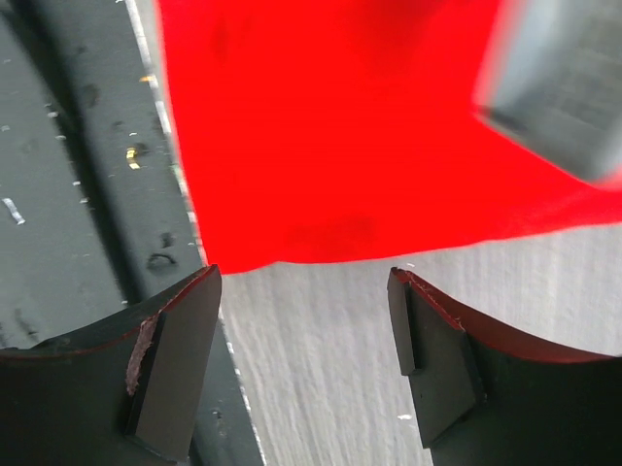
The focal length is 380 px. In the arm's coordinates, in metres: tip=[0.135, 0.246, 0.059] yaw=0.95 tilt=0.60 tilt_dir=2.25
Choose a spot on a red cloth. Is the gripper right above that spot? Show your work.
Red cloth: at (335, 146)
Spot straight below the gripper: (291, 242)
Error right in the image ≈ 0.021 m
Error up in the image ≈ 0.047 m
Image right, in the arm's axes = (cos(yaw), sin(yaw)) = (cos(0.95), sin(0.95)) = (0.582, 0.813)
Image up, in the arm's axes = (-sin(yaw), cos(yaw)) = (-0.813, 0.582)
Move = error right × image right + error up × image up = 0.021 × (0.582, 0.813) + 0.047 × (-0.813, 0.582) = (-0.026, 0.044) m
Target = tip + move = (0.135, 0.246) + (-0.026, 0.044) = (0.109, 0.290) m
Distance to move = √((-0.026)² + 0.044²) = 0.051 m
Lined up (within 0.02 m)? 0.051 ≥ 0.02, so no
